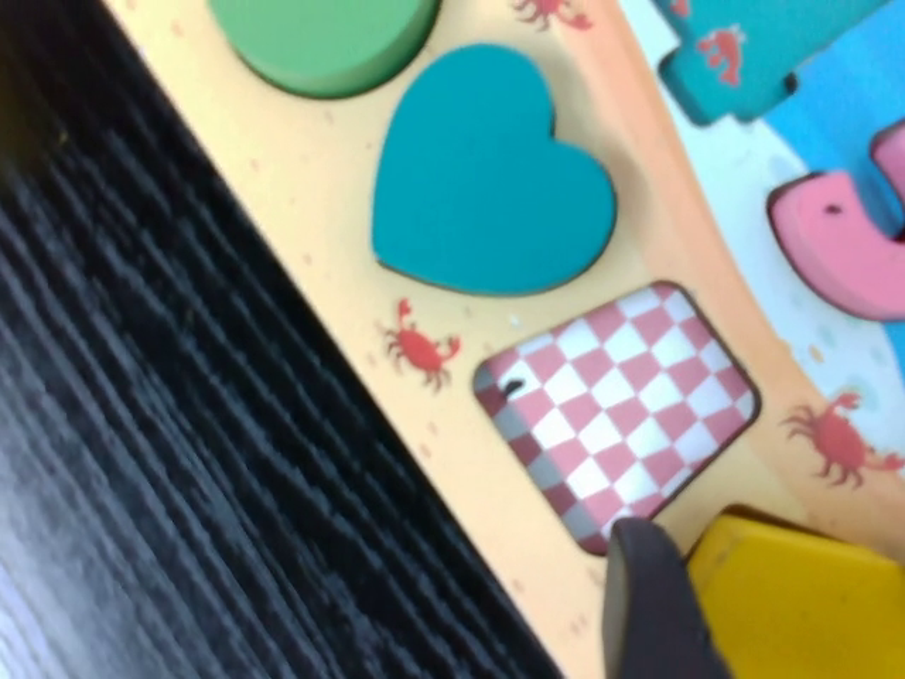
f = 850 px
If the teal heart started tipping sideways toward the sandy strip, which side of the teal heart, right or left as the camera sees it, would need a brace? Left.
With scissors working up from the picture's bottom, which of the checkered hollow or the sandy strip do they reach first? The checkered hollow.
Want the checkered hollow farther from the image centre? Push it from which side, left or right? Left.
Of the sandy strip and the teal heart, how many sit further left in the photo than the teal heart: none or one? One.
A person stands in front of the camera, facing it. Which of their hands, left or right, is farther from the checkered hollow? Right.
